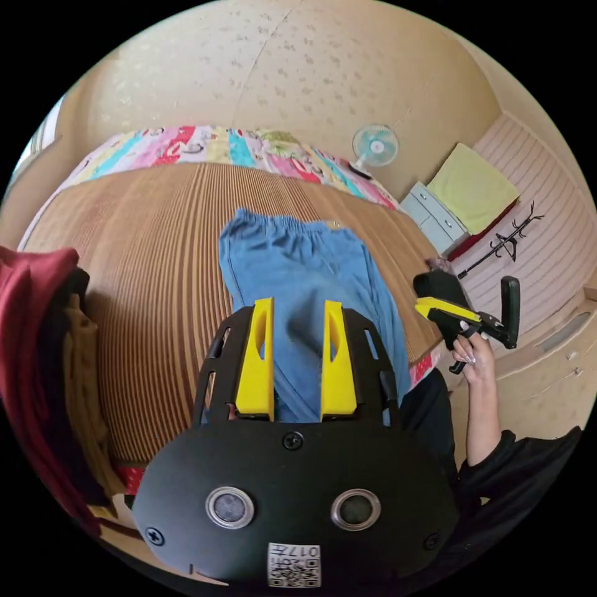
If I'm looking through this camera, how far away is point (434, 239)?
163.3 cm
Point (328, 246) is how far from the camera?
45.2 cm
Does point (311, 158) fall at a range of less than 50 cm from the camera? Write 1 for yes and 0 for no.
0
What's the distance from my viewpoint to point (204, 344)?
24.3 cm
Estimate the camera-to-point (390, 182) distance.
162.4 cm
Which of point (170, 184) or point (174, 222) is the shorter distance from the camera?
point (174, 222)
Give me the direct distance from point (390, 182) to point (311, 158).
127.0 cm
